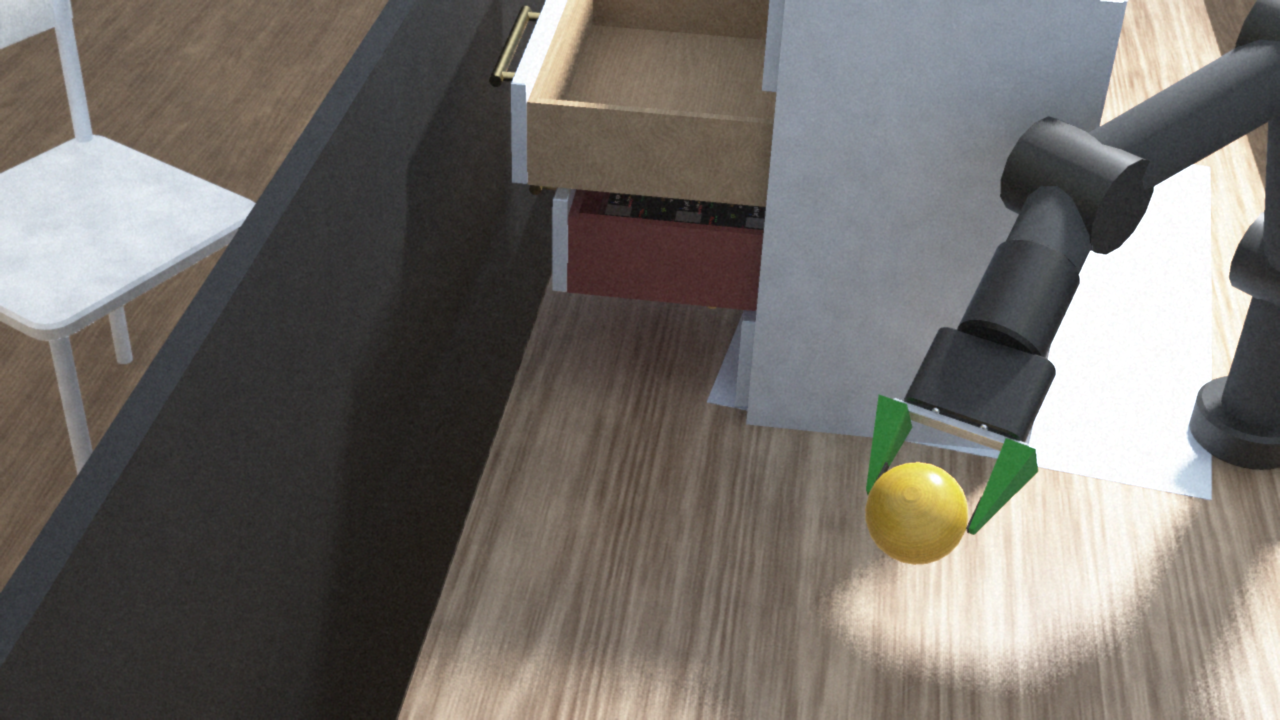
> How far is the point at (374, 659) from me, looking through this camera in meters? Digits only.
1.37
> distance camera the point at (941, 569)
Measure in meters. Digits only.
1.29
> What depth does the camera see the point at (753, 100) at in meters? Digits only.
1.46
> How much farther into the scene does the point at (60, 181) lie than the point at (591, 260) in meters? Digits only.
1.30
> Which is at a greater distance from the camera, the point at (697, 594) or the point at (167, 109)?
point at (167, 109)
